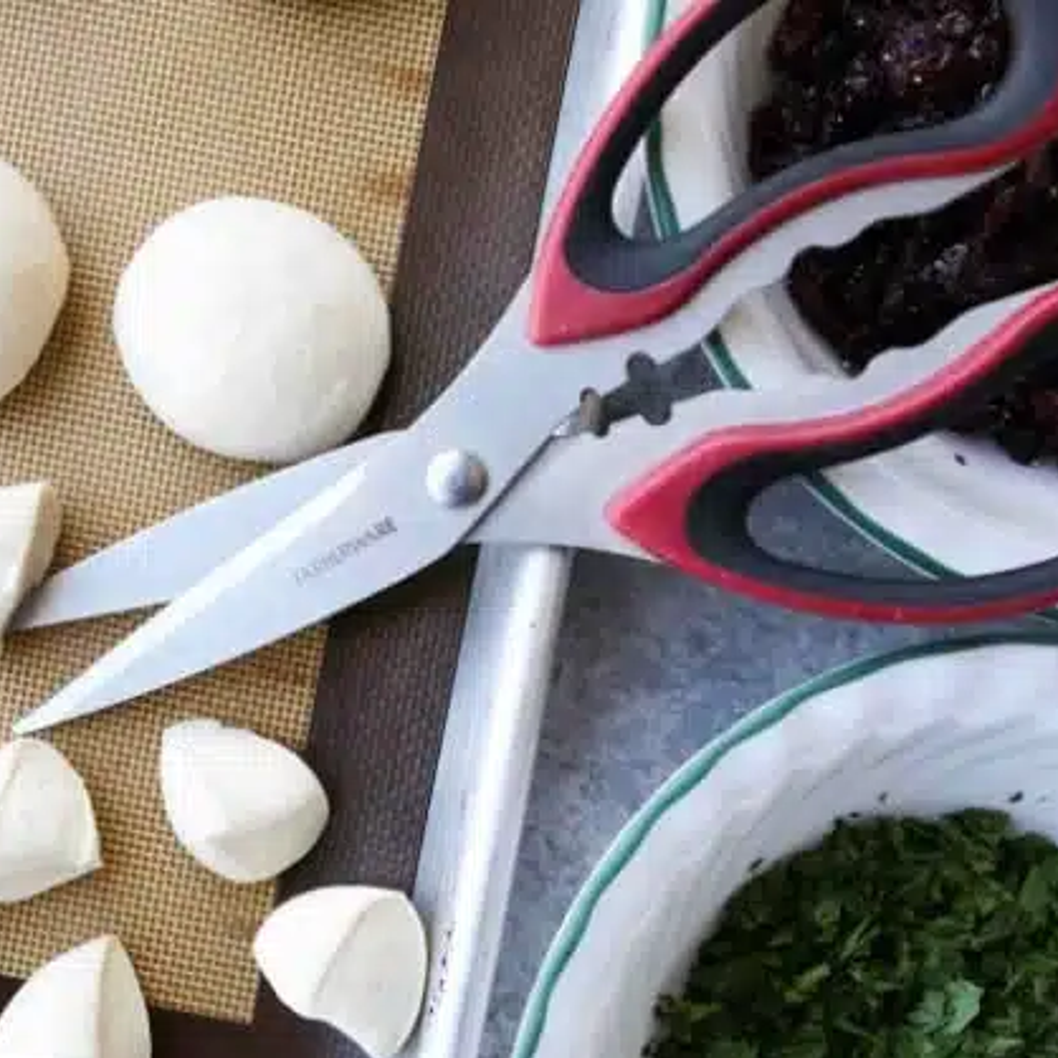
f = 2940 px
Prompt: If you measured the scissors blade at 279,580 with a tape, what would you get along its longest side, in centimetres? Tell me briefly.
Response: Best guess, 8.0 centimetres.

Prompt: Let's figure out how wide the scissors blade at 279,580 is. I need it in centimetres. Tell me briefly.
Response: Approximately 1.7 centimetres.

